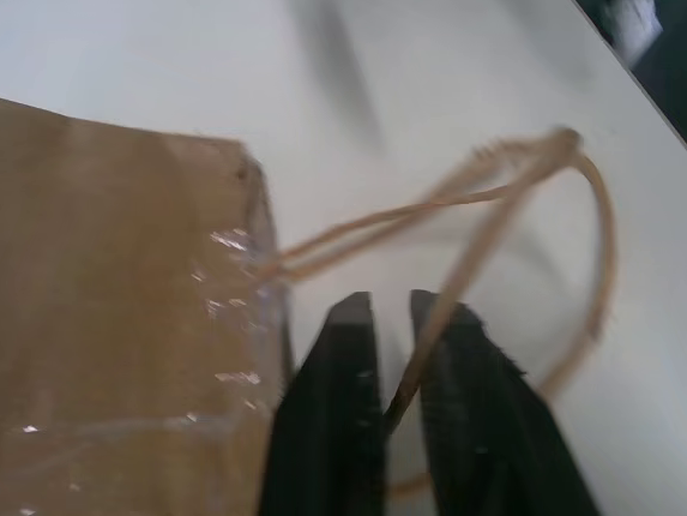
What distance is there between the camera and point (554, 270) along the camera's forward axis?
12.4 centimetres

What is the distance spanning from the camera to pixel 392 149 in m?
0.17

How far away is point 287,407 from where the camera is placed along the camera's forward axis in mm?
69

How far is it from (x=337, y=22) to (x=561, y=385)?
191 mm

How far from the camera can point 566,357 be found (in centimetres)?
11.5

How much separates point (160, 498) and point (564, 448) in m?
0.08

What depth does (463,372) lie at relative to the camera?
69mm

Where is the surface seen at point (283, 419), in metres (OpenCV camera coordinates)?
(-0.009, 0.023, 0.068)

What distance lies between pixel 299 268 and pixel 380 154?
5.4cm

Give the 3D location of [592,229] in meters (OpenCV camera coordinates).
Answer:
(0.067, -0.008, 0.124)

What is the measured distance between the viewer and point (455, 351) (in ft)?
0.24

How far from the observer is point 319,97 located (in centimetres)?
20.5

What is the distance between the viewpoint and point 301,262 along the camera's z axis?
152mm

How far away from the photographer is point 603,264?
0.394ft

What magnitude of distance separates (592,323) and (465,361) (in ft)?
0.21

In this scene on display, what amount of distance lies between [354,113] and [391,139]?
0.087 feet

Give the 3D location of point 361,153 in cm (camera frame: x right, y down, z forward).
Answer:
(0.7, -3.9, 17.7)
